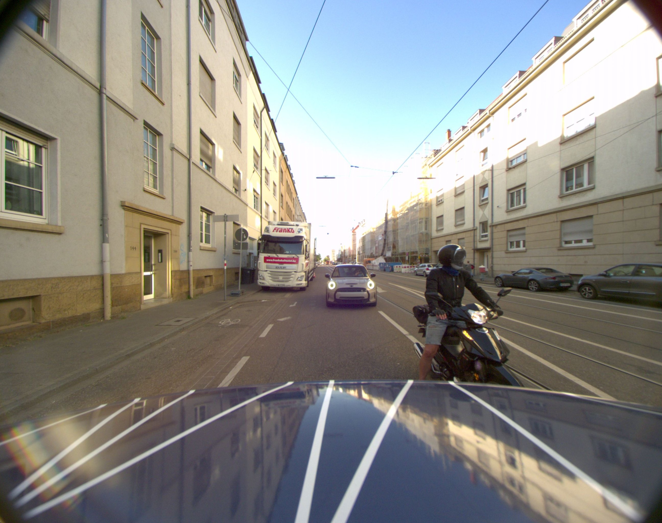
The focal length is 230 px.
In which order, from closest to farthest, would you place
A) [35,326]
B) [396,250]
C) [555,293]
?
[35,326] < [555,293] < [396,250]

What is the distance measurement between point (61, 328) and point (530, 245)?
22829mm

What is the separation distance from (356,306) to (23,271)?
7.01 metres

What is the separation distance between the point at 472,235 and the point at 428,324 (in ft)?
78.9

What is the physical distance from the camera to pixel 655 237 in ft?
33.7

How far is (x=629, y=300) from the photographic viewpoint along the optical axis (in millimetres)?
8343

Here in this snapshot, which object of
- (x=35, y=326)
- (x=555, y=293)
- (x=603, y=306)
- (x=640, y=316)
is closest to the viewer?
(x=35, y=326)

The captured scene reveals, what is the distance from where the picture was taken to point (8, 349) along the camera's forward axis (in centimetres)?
388

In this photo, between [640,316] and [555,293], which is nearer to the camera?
[640,316]

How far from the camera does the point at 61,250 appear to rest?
15.4ft

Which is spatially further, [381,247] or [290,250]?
[381,247]

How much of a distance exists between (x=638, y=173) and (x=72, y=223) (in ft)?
68.5

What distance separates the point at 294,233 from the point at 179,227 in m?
4.88

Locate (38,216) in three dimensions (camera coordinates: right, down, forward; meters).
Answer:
(-5.67, -0.91, 4.48)

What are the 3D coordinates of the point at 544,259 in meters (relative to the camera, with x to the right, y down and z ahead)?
(14.06, -0.31, 15.41)

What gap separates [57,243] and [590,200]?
70.6 ft

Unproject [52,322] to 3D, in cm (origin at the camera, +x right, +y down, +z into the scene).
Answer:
(-543, 114, 451)

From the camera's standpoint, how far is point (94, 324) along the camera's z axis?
5347 mm

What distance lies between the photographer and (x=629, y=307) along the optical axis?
8517 mm

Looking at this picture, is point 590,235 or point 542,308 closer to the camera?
point 542,308

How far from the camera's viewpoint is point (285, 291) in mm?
13278

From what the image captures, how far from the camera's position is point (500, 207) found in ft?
63.0

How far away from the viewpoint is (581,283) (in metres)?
9.79
